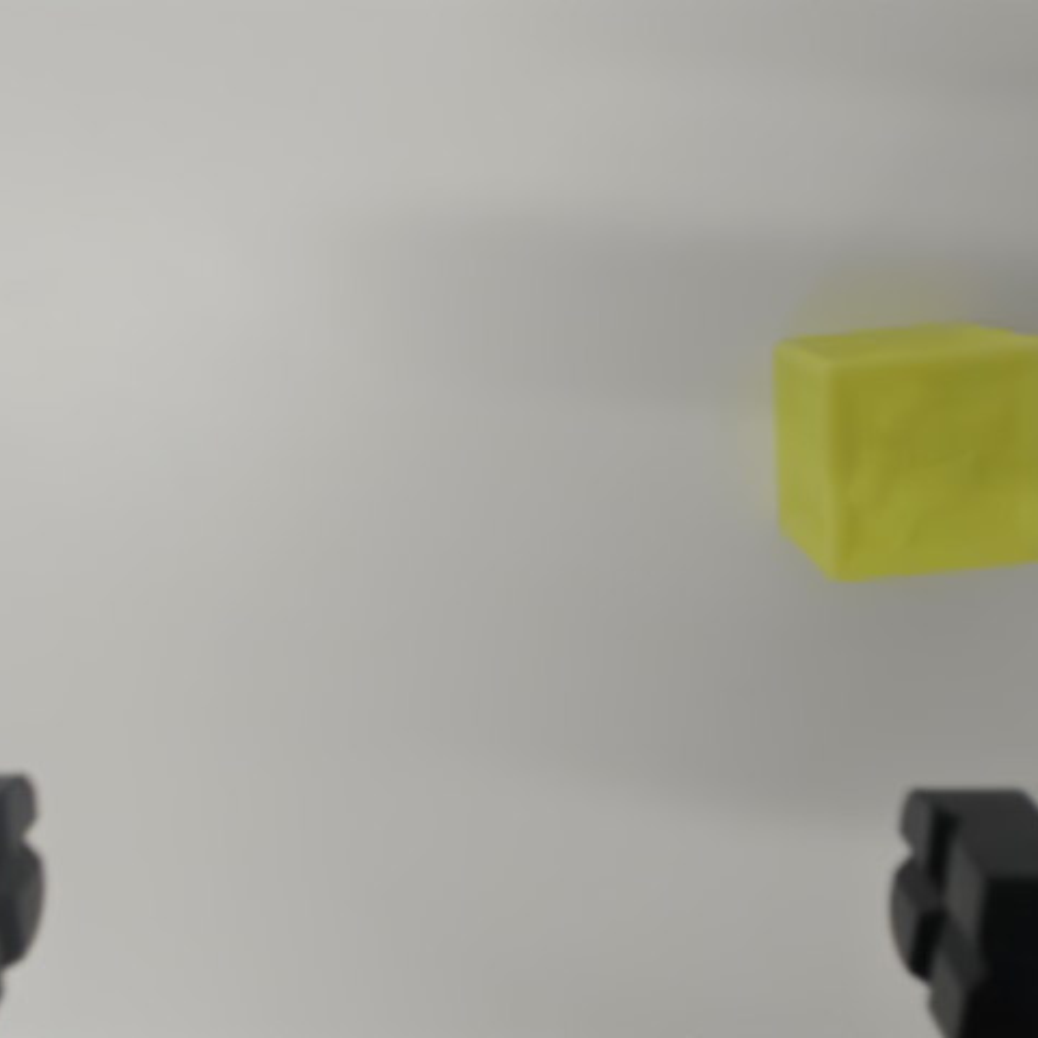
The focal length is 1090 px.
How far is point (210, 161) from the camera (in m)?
0.30
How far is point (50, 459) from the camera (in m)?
0.32
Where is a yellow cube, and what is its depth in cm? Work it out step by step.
Location: (915, 431)
Edges: (915, 330), (924, 572)
Size in the image = √((924 − 915)² + (572 − 330)²) = 242 px
Actual size ≈ 6.2 cm
Distance from the camera = focal length × actual size / size in the image = 1090 × 6.2 / 242 = 27.9 cm
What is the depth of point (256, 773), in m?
0.35
